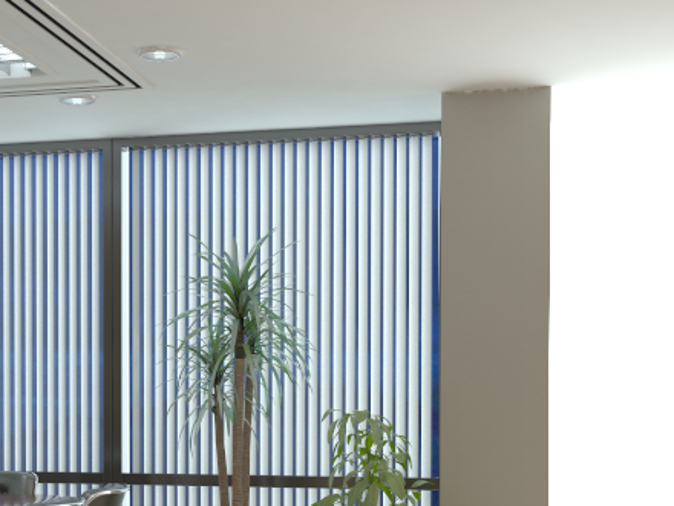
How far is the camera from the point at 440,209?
8.81 m

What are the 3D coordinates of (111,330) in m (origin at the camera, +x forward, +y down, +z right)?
(9.03, 0.51, -1.52)

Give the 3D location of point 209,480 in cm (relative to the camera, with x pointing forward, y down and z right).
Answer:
(886, 151, -84)

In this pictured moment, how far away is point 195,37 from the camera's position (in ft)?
21.8

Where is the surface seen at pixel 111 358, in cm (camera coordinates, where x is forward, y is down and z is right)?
(901, 70, -152)

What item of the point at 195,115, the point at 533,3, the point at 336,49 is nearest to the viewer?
the point at 533,3

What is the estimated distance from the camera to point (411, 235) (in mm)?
8940

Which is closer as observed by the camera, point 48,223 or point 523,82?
point 523,82

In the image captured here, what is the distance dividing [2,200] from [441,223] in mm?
3282

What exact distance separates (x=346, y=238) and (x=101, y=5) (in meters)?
3.29

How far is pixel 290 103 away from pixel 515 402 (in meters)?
2.20

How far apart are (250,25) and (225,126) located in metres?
2.41

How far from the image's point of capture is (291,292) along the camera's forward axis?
898 centimetres

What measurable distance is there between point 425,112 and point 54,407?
125 inches

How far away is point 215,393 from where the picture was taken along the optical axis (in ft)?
27.0

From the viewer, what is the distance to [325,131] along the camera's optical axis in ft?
29.4

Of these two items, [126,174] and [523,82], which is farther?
[126,174]

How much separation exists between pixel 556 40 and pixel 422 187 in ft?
7.23

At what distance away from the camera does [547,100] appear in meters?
7.93

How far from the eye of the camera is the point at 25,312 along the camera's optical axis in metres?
9.30

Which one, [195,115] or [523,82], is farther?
[195,115]

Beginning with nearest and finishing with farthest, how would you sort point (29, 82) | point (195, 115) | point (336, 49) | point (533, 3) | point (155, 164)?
point (533, 3) → point (336, 49) → point (29, 82) → point (195, 115) → point (155, 164)

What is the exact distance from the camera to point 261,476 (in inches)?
347
